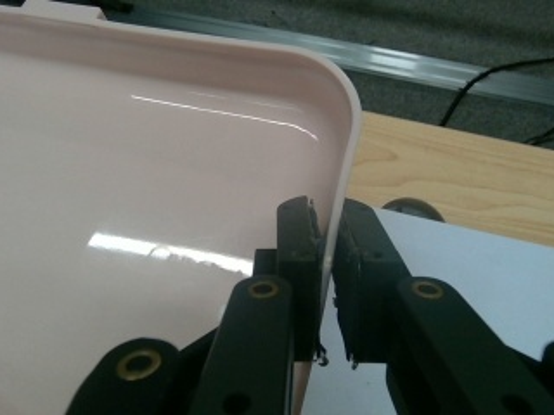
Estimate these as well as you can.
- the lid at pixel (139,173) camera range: 6.8 inches
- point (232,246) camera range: 6.2 inches
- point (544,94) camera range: 38.1 inches
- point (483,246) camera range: 8.4 inches
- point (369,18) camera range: 42.7 inches
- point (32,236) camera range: 6.9 inches
